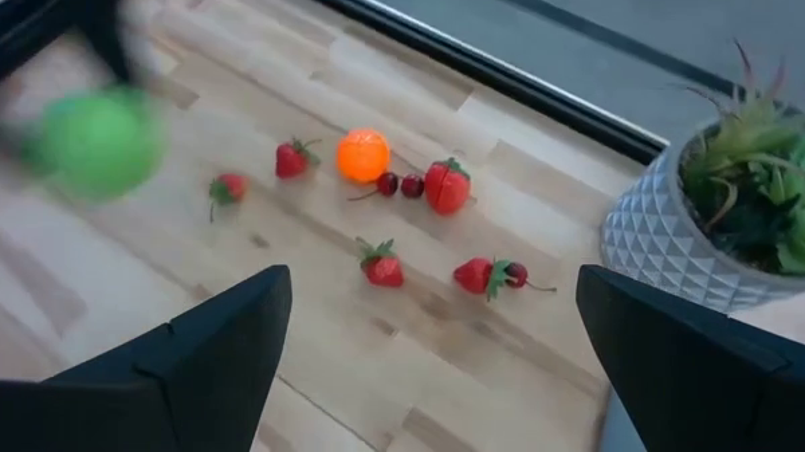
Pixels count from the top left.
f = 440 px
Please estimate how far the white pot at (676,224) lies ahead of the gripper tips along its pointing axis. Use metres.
0.175m
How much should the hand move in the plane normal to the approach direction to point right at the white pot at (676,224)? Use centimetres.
right: 17.3cm, down: 5.8cm
